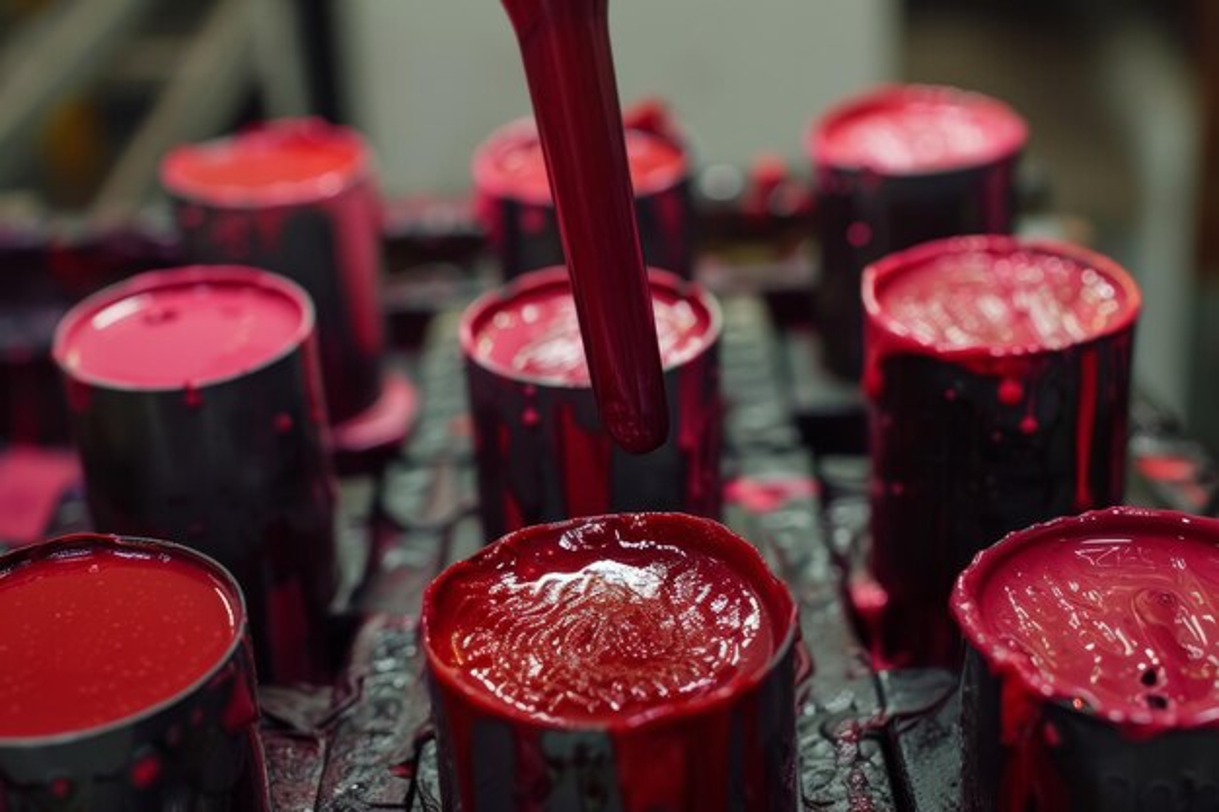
- What's the z-distance of the cylindrical mold at [984, 411] from the camera? Tell me briefly.
- The cylindrical mold at [984, 411] appears at a camera distance of 25.6 inches.
- open gripper how much for the cylindrical mold at [984, 411]? Tell me briefly.
- The real width of the cylindrical mold at [984, 411] is roughly 2.7 inches.
- Length of the rim of metal cup at [657, 711] (longest side)? Tell me briefly.
- The longest measurement of the rim of metal cup at [657, 711] is around 3.1 inches.
- The cylindrical mold at [984, 411] — real length? Tell me briefly.
- At its longest, the cylindrical mold at [984, 411] measures roughly 4.5 inches.
